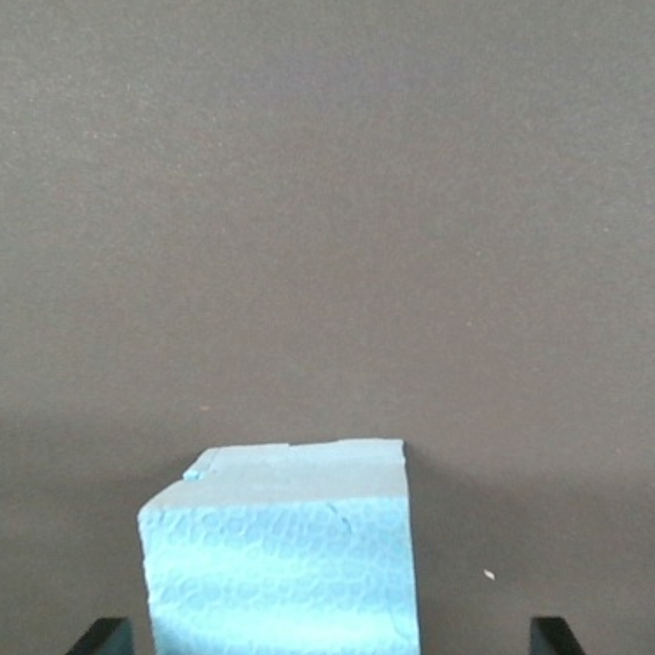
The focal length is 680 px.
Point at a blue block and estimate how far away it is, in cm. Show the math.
Pixel: (278, 549)
Opposite edges: (151, 607), (414, 590)
Size in the image = sqrt((414 - 151)^2 + (607 - 590)^2) = 264 px
Actual size ≈ 5.8 cm
Distance from the camera = focal length * actual size / size in the image = 680 * 5.8 / 264 = 14.9 cm
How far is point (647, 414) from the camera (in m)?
0.20
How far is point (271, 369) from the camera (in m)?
0.20
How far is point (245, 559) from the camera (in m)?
0.14
